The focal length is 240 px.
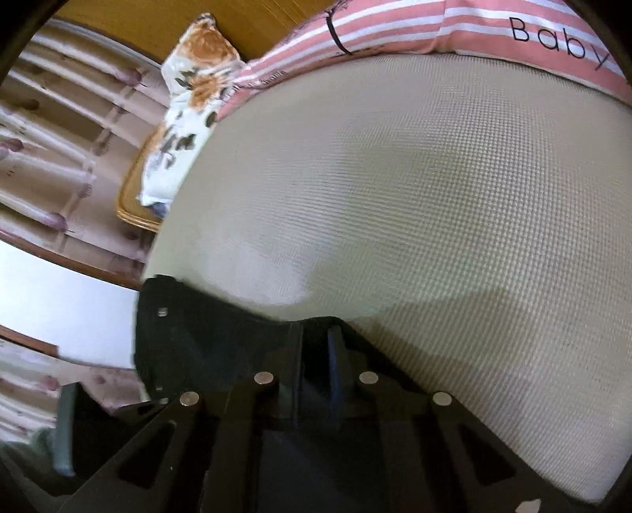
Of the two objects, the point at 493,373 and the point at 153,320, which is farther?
the point at 153,320

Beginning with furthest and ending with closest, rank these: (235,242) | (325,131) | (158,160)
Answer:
1. (158,160)
2. (235,242)
3. (325,131)

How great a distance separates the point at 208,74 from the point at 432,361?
29.75 inches

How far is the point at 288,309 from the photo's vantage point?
0.576ft

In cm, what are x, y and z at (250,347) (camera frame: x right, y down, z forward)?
(-4.6, 5.7, 16.3)

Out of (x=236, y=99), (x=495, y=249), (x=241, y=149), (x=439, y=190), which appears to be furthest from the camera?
(x=236, y=99)

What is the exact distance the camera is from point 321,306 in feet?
0.521

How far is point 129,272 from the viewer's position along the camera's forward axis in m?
0.827

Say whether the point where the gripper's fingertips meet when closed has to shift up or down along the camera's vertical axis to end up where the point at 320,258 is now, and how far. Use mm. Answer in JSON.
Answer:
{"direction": "up", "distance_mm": 43}

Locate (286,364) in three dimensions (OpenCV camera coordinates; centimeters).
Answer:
(-1.2, 3.9, 9.2)

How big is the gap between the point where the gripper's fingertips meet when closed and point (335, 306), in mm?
29

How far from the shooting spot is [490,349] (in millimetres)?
90

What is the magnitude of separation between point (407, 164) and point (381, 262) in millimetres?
71

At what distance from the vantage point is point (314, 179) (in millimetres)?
196

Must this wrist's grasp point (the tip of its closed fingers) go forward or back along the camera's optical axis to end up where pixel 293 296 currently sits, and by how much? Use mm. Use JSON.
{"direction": "forward", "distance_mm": 47}

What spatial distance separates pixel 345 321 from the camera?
145 millimetres

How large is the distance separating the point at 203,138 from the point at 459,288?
2.013 ft

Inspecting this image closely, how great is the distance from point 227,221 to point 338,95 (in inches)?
7.52

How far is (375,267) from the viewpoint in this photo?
0.468 feet

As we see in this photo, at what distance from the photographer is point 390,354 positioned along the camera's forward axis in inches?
4.80

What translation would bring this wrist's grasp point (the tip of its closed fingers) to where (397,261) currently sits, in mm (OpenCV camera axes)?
(46, -40, 6)

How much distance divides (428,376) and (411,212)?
0.308 ft

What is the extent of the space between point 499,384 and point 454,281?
0.060 m

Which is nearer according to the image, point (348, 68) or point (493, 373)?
point (493, 373)

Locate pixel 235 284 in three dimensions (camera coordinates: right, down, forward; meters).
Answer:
(-0.077, 0.016, 0.226)

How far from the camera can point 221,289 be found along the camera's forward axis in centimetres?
24.1

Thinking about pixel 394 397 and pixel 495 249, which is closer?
pixel 394 397
